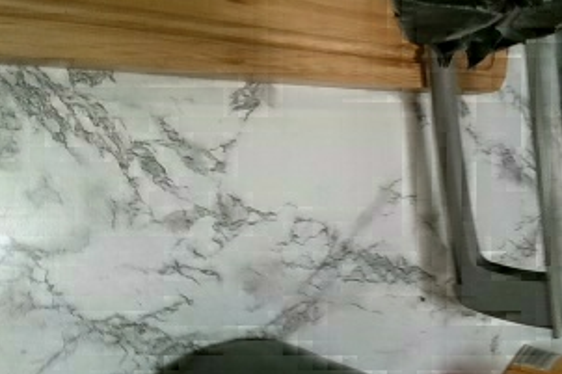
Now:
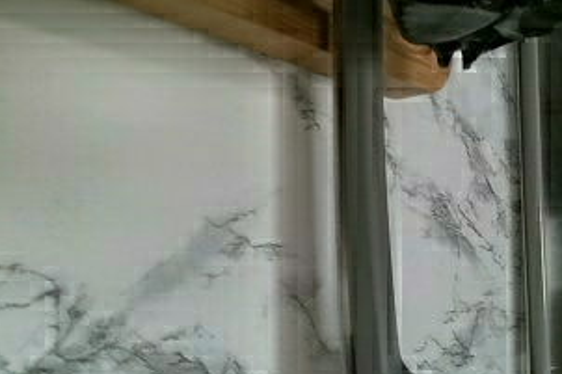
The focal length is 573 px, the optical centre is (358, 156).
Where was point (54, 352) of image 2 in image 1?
[329, 256]
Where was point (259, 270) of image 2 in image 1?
[407, 210]
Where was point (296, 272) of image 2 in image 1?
[425, 209]
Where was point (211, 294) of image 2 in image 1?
[386, 224]
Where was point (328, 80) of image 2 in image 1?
[431, 95]
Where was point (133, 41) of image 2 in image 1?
[337, 103]
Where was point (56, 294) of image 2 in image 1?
[326, 230]
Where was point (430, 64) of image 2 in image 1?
[493, 73]
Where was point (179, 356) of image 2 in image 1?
[377, 255]
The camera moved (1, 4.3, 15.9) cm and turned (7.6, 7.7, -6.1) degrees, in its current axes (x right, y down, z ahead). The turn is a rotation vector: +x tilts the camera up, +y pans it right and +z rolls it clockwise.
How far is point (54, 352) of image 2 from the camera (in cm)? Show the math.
Same point in image 1: (329, 256)
Lens distortion: small
Corrected for the turn = (329, 256) rotated by (-7.6, -7.7, 6.1) degrees = (233, 331)
Disparity in x = 233 − 54 = 179 px
Pixels from centre = 233 − 358 = -125 px
Depth = (focal length × move right − pixels from centre × move ahead) / disparity = (573 × 1 − (-125) × 15.9) / 179 = (573 − (-1987.5)) / 179 = 2560.5 / 179 = 14.3 cm
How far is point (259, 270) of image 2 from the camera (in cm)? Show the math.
Same point in image 1: (407, 210)
Lens distortion: small
Corrected for the turn = (407, 210) rotated by (-7.6, -7.7, 6.1) degrees = (320, 289)
Disparity in x = 320 − 259 = 61 px
Pixels from centre = 320 − 358 = -38 px
Depth = (focal length × move right − pixels from centre × move ahead) / disparity = (573 × 1 − (-38) × 15.9) / 61 = (573 − (-604.2)) / 61 = 1177.2 / 61 = 19.3 cm
